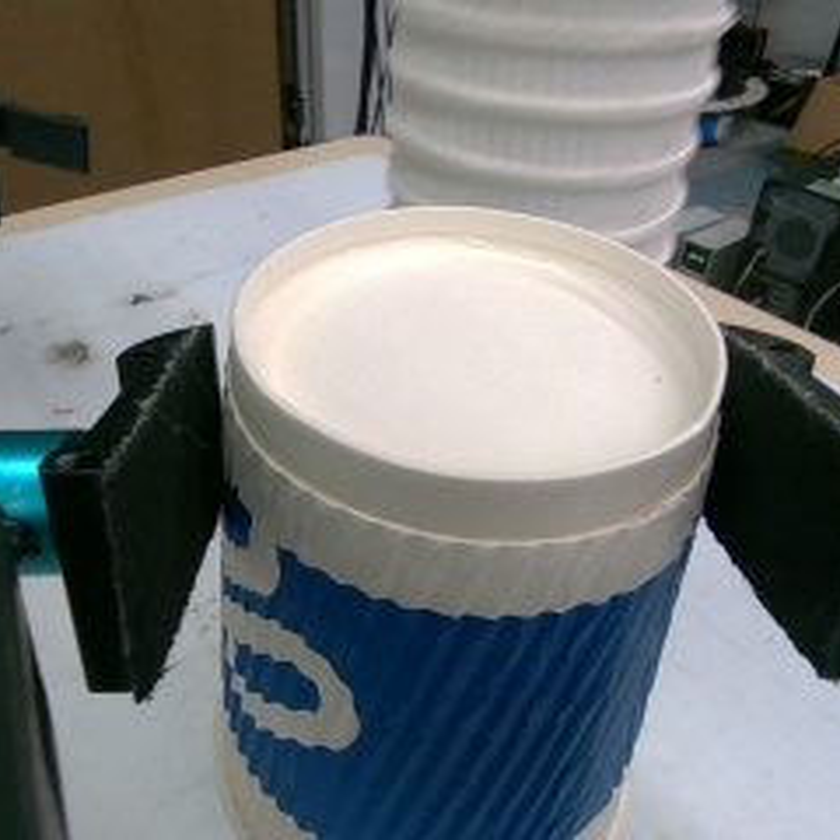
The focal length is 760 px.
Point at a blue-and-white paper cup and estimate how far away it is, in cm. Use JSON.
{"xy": [474, 376], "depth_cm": 9.0}
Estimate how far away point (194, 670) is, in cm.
27.3
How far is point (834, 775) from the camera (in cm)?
24.8
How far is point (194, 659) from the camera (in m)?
0.276
